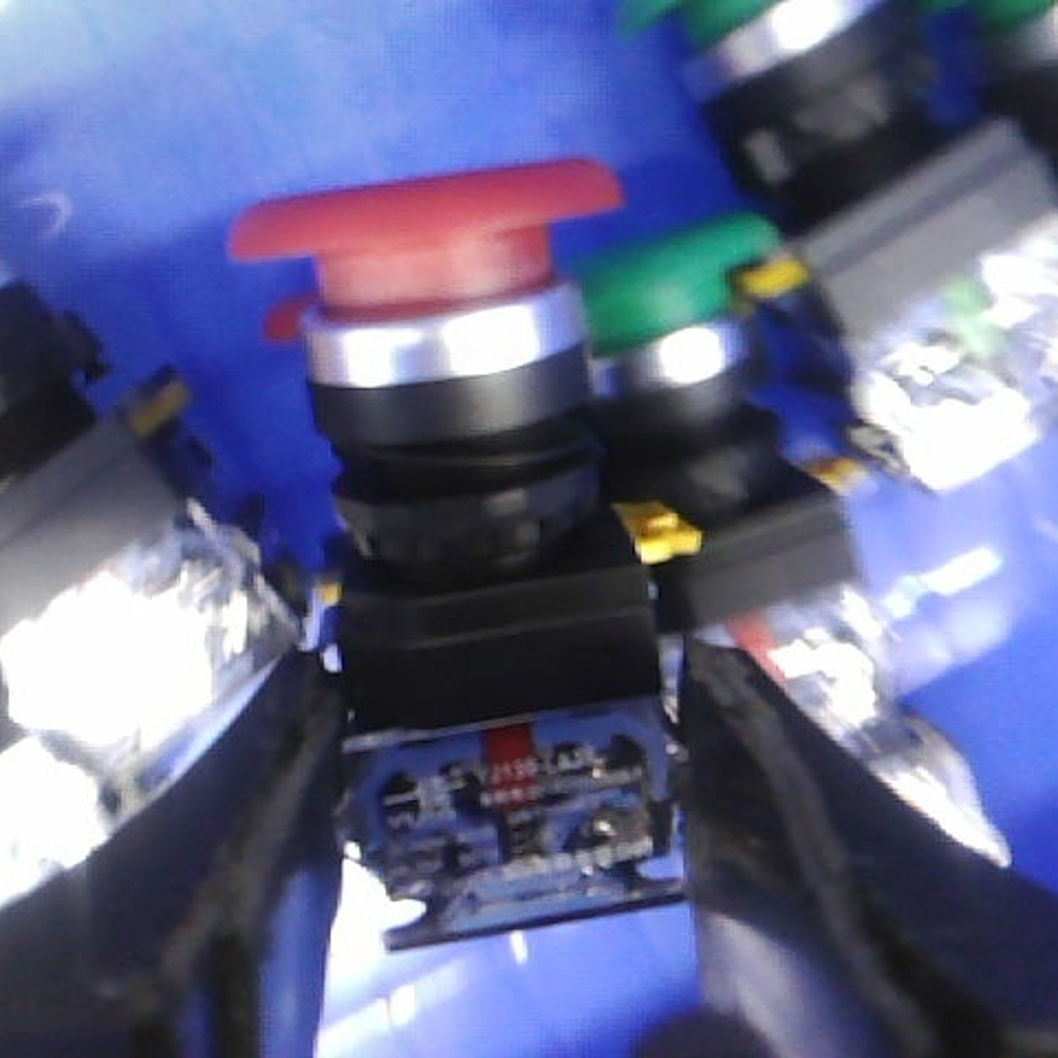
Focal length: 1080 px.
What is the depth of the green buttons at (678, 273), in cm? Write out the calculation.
Physical size ≈ 1.2 cm
Endpoints: (666, 239), (695, 323)
Apparent size = √((695 - 666)² + (323 - 239)²) = 89 px
Distance = focal length · physical size / apparent size = 1080 · 1.2 / 89 = 14.6 cm
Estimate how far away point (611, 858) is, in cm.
12.3
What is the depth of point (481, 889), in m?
0.122
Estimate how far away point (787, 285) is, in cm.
14.5
